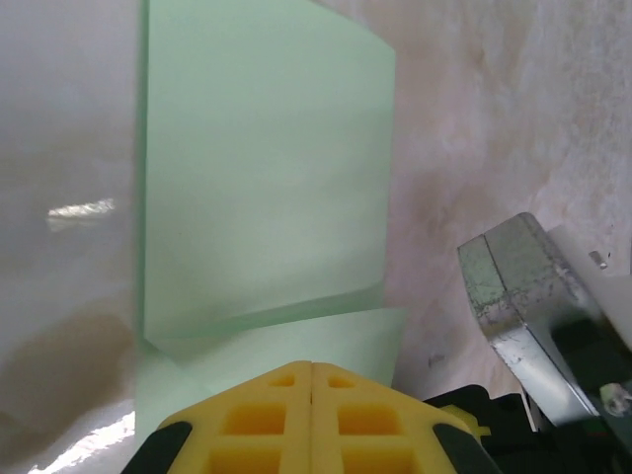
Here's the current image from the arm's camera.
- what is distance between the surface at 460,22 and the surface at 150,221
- 6.7 inches
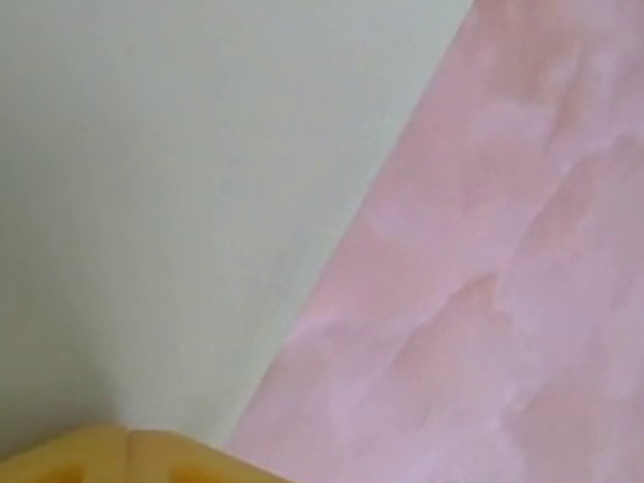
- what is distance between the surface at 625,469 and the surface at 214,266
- 3.7 inches
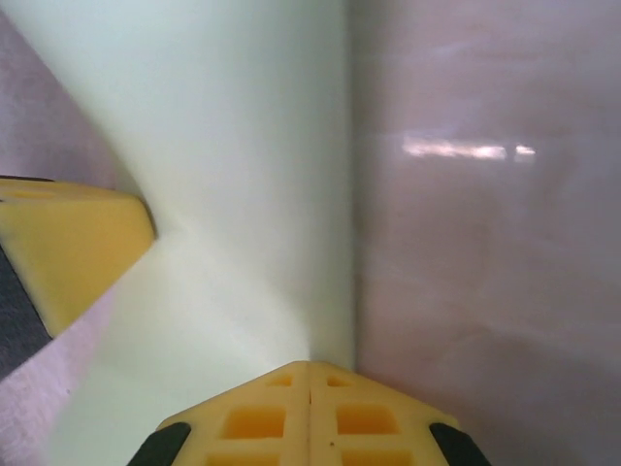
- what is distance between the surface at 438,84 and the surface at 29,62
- 5.8 inches
